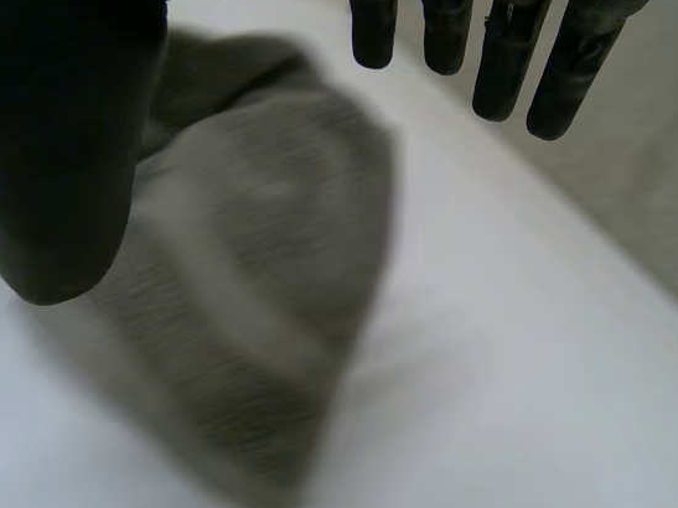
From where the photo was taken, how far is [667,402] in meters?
0.445

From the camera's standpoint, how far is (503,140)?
70.8 cm

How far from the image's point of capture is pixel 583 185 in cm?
66.3

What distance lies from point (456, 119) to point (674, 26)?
280 mm

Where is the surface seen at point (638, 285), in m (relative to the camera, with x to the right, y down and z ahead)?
(0.357, 0.038, 0.569)

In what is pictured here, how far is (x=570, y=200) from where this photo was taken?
2.134ft

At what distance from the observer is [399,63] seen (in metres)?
0.763

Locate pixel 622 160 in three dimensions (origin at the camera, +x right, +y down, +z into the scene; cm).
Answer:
(37.1, -12.2, 62.1)

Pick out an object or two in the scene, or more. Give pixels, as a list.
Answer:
- towel (246, 283)

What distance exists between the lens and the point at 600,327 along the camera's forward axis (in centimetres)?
48.7

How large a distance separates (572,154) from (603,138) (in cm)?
4.5

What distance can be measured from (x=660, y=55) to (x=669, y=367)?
374 millimetres

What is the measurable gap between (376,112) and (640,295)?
39.1 cm

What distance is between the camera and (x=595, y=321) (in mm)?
492

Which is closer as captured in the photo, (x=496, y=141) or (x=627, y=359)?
(x=627, y=359)

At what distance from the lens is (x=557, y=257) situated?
553 mm

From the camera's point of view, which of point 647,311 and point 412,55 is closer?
point 647,311
